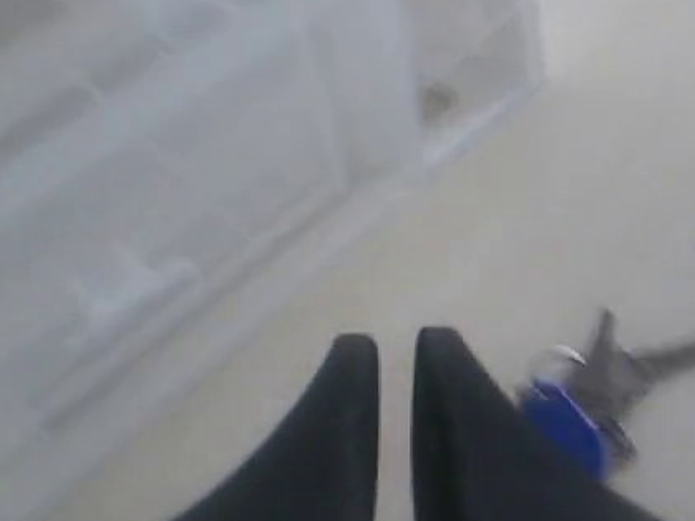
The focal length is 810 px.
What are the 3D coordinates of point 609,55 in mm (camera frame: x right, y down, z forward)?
(147, -115, 446)

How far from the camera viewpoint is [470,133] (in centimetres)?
43.1

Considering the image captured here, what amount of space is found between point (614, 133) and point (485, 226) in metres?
0.087

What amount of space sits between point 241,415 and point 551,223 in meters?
0.165

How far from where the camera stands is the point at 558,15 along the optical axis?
1.576ft

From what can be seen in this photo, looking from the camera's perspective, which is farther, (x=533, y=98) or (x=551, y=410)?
(x=533, y=98)

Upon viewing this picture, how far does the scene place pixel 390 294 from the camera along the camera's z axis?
37.6 centimetres

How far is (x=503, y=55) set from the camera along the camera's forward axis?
41.5 centimetres

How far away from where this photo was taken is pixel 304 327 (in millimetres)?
374

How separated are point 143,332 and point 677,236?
9.54 inches

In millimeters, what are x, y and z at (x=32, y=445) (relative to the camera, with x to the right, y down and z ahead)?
(-126, 74, 345)

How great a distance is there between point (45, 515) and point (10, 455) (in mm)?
27

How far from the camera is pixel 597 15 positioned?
0.471m

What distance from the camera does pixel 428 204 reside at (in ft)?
1.337

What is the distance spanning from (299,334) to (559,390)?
0.118 m

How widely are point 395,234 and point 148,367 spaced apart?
0.423 feet

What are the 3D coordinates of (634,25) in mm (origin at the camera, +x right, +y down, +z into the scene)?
(166, -136, 458)

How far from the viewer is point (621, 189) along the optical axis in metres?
0.383

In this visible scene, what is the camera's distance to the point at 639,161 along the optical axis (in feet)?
1.282
